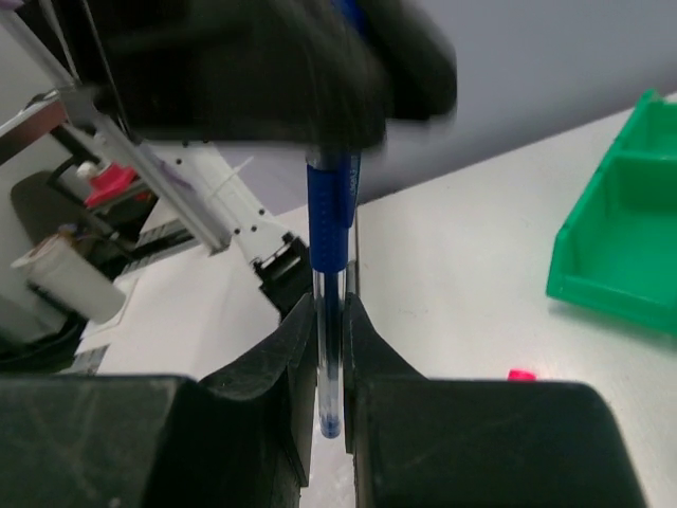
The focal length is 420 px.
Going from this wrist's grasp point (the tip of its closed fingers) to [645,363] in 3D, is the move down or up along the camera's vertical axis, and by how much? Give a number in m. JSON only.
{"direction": "down", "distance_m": 0.086}

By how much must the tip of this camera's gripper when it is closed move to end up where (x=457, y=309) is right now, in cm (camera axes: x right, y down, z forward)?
(14.1, 5.3, 36.3)

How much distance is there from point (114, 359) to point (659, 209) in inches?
33.75

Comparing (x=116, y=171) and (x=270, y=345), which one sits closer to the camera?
(x=270, y=345)

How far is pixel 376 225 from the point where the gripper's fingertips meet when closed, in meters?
0.550

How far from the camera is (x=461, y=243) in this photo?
0.585 metres

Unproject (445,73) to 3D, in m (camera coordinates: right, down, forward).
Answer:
(0.018, -0.032, 0.075)

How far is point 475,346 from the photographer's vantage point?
467 mm

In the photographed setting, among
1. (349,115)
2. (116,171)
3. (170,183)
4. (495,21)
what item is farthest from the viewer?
(116,171)

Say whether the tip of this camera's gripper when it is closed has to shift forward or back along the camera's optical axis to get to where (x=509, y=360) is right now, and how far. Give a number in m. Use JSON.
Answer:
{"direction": "forward", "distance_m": 0.291}

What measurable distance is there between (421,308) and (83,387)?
521 mm

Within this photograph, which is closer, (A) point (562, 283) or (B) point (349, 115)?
(B) point (349, 115)

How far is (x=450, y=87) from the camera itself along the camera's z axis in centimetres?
7.5

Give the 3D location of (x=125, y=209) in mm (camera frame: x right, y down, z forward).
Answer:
(-850, -161, 1576)

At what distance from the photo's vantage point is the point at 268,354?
9.0 centimetres

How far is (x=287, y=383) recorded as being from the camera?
72mm

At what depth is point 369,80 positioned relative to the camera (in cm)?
6.7

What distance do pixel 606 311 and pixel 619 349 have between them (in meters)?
0.038

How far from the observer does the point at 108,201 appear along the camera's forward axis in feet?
4.416

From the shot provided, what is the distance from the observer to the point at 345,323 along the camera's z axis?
4.46 inches

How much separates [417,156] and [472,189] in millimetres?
127

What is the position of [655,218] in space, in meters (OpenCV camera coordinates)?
(0.356, -0.038, 0.475)

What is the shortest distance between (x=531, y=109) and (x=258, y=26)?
2.312 ft

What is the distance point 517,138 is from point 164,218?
0.869 m

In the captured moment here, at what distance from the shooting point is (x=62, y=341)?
2.623 metres

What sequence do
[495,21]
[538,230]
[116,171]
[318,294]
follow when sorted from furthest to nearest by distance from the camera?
[116,171] > [495,21] > [538,230] > [318,294]
